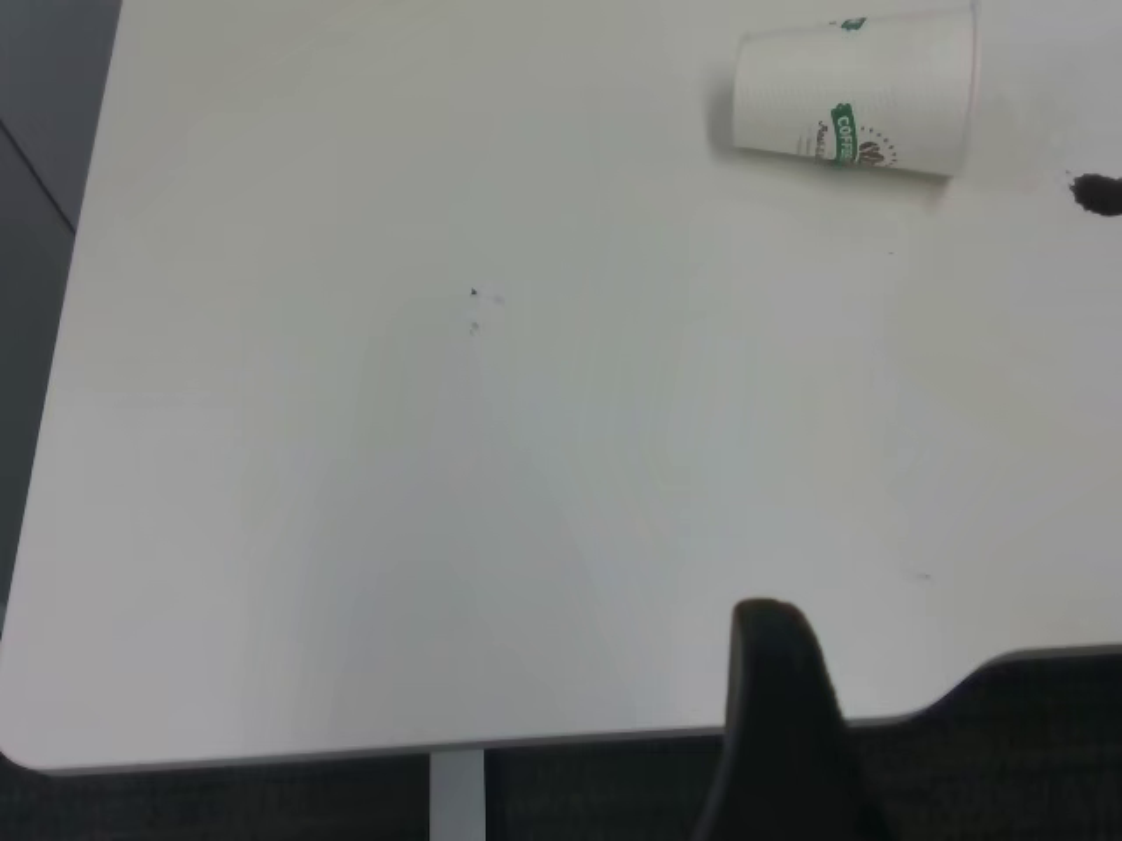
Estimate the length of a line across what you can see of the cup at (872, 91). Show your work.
Physical size ≈ 11.8 cm
Edge pixels: (735, 91), (973, 91)
Size in the image = 973 - 735 = 238 px
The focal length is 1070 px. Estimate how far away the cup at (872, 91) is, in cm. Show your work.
Distance from the camera = focal length × physical size / size in the image = 1070 × 11.8 / 238 = 53.1 cm
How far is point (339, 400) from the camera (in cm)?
53.8
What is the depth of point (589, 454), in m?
0.522
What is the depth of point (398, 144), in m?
0.615
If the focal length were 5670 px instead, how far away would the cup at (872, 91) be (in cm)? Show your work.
Distance from the camera = focal length × physical size / size in the image = 5670 × 11.8 / 238 = 281.1 cm
